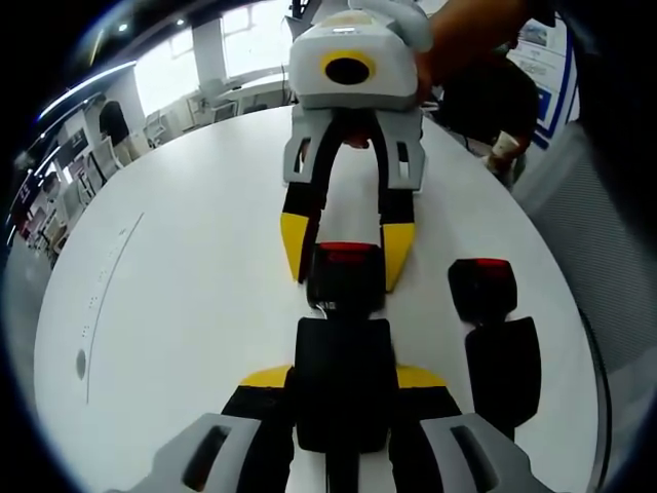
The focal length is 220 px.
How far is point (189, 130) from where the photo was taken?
287.8cm

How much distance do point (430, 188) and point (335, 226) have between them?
0.429 feet

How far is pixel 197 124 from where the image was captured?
2919mm

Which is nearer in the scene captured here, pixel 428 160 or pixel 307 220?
pixel 307 220

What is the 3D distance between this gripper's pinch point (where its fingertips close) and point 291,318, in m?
0.051

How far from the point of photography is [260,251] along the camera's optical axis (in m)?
0.180

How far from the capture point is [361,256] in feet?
0.462

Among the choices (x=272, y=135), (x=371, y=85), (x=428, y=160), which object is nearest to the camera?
(x=371, y=85)

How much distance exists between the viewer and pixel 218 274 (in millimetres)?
167

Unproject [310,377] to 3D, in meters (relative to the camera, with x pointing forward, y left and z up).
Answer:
(0.093, 0.013, -0.055)

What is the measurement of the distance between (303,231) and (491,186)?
0.280m

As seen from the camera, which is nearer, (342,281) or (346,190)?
(342,281)

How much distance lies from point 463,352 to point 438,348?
0.020 m

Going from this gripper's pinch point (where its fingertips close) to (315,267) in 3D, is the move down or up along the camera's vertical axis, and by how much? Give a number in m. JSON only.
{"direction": "up", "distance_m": 0.056}

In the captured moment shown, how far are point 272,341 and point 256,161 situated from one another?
10.25 inches

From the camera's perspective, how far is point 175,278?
16.5cm

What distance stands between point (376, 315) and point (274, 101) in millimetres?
2630

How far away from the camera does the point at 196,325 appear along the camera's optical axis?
0.140 meters

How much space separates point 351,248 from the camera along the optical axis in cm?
14.4

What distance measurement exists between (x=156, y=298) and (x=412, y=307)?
22.7 centimetres

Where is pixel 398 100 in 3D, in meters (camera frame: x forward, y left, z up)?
(0.107, -0.039, 0.105)

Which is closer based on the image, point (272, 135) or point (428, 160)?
point (428, 160)

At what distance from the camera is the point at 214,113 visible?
1415 millimetres

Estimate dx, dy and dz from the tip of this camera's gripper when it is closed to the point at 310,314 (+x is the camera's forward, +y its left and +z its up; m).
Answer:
(0.031, 0.023, 0.023)

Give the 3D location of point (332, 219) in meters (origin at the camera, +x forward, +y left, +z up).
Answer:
(0.201, 0.006, 0.041)

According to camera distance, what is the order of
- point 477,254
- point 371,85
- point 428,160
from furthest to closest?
point 428,160, point 477,254, point 371,85

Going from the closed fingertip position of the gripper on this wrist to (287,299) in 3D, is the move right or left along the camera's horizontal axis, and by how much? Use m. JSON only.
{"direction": "left", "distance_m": 0.040}
